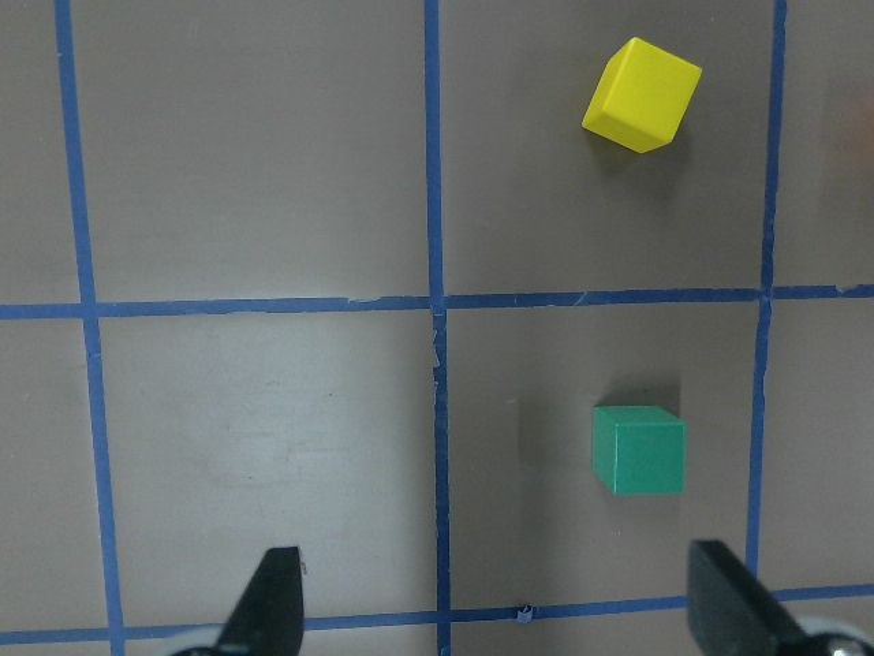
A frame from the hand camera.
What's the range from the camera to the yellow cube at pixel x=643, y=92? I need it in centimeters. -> 39.3 centimeters
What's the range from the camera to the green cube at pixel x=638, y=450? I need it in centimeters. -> 42.2 centimeters
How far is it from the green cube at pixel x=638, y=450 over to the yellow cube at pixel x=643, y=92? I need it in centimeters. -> 22.9 centimeters
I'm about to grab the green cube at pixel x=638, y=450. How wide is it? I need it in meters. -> 0.065 meters
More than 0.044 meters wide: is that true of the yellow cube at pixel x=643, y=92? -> yes
